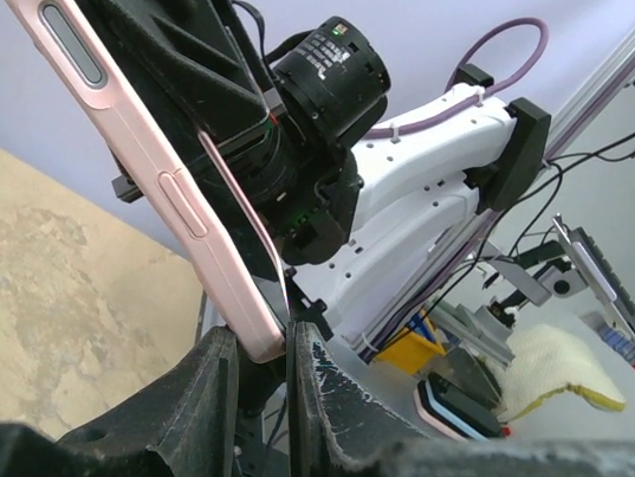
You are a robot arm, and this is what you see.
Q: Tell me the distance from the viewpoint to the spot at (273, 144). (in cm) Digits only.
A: 26.9
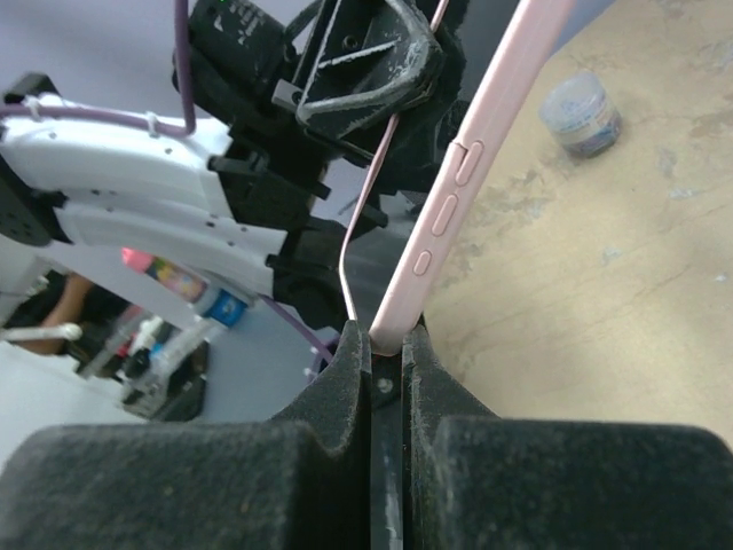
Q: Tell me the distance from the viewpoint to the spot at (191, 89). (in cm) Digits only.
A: 30.5
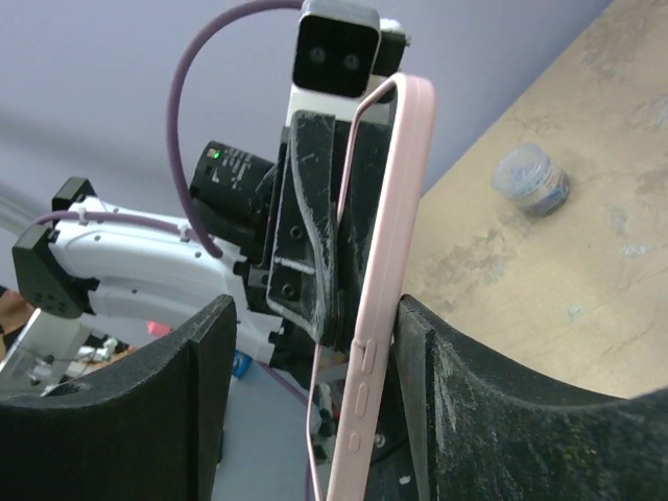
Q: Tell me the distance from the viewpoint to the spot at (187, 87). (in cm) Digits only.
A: 61.6
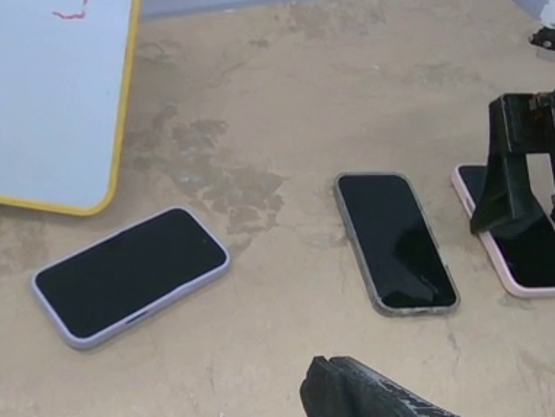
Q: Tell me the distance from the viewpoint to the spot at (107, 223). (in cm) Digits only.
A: 51.3
